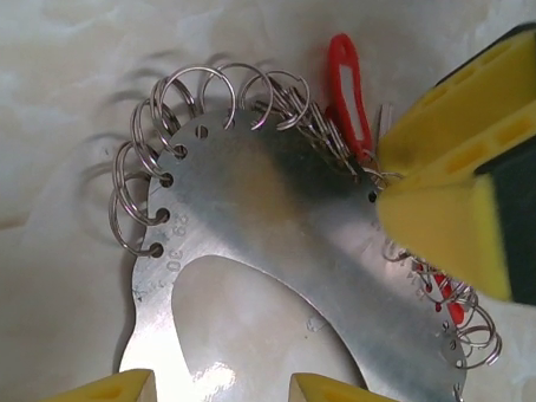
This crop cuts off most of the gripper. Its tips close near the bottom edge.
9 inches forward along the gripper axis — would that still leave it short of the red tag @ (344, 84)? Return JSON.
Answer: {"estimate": false}
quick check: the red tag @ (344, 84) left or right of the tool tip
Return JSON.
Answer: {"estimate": "right"}
